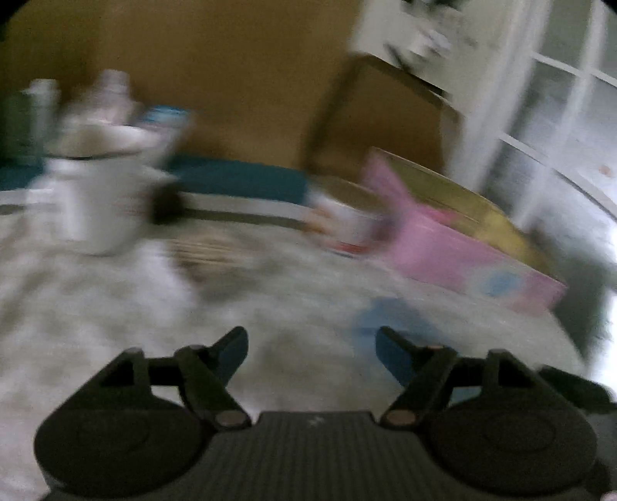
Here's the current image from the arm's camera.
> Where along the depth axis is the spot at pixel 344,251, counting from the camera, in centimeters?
Close to 29.3 cm.
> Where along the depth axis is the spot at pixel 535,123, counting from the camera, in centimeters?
Close to 51.5 cm.
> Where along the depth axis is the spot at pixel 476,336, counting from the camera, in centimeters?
Close to 24.6 cm.
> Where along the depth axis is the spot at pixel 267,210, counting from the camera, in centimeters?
Close to 31.6 cm.
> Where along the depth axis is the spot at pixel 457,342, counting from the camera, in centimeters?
Close to 22.9 cm.
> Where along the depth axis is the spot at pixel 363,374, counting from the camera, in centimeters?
Close to 17.7 cm.
